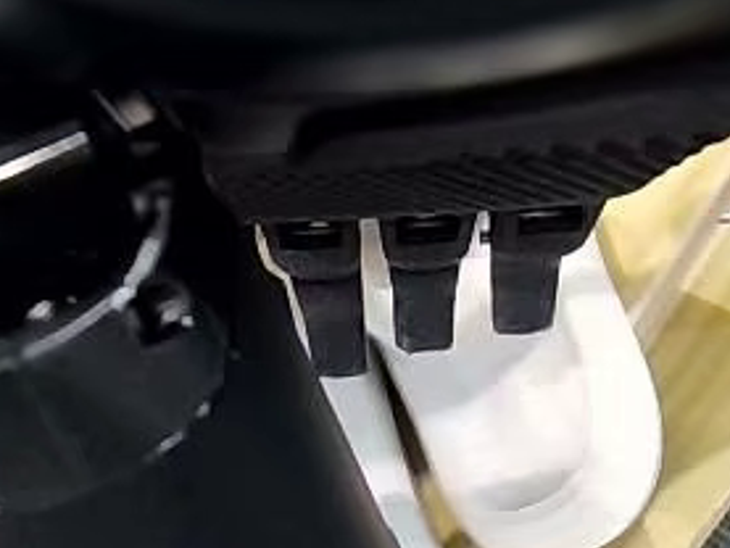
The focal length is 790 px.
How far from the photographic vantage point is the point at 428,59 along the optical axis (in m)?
0.05

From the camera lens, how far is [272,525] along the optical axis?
0.06 meters

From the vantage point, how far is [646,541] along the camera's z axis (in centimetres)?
42.6

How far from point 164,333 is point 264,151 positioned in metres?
0.01

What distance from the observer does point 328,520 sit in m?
0.07

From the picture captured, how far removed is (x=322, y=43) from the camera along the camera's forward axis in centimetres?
5.0

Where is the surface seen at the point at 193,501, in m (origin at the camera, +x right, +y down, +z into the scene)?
(-0.013, 0.017, 0.058)

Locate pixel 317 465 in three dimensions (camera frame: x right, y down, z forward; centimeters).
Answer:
(-0.4, 1.6, 6.6)

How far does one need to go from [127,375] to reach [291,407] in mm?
15

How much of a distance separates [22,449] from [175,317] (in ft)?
0.05

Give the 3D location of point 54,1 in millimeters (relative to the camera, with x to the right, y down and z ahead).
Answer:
(-18, -15, 48)

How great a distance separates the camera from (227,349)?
0.06 metres

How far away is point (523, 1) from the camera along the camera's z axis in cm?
4.8

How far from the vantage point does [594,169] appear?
68 mm

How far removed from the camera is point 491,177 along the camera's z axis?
0.221ft

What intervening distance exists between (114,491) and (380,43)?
35 mm

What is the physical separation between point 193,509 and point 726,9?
0.05 m

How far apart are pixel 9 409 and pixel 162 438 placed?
1.1cm
